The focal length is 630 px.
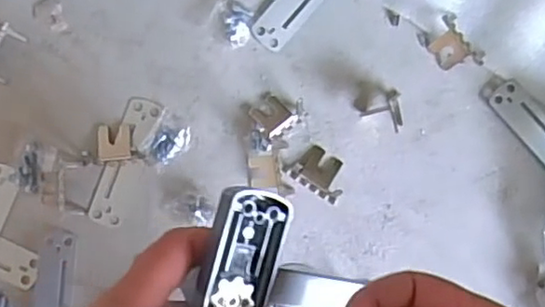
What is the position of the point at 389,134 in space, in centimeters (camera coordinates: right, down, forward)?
(8.9, -1.4, 47.4)

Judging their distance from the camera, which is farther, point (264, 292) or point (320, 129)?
point (320, 129)

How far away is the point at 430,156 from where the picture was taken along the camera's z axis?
476 millimetres

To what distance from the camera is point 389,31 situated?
47.3 centimetres

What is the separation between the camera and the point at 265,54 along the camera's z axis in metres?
0.467

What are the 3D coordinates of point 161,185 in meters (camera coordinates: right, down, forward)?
(-0.082, 0.023, 0.460)

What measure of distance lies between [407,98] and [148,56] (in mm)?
198

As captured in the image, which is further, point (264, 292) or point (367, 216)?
point (367, 216)

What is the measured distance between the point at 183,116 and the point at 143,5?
0.089 m

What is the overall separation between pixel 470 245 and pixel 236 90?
0.212 m

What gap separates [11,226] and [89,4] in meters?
0.172

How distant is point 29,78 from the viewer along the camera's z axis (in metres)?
0.457

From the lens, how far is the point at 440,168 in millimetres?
476

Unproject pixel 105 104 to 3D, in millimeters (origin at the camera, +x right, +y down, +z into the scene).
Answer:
(-123, -36, 459)

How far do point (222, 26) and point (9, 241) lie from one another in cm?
21.9

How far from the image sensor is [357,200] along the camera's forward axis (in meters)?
0.473

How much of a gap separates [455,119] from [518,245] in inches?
4.23

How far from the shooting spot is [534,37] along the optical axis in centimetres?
47.5

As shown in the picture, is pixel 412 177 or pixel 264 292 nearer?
pixel 264 292

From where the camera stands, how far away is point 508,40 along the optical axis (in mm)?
473

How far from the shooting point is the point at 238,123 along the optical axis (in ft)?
1.532
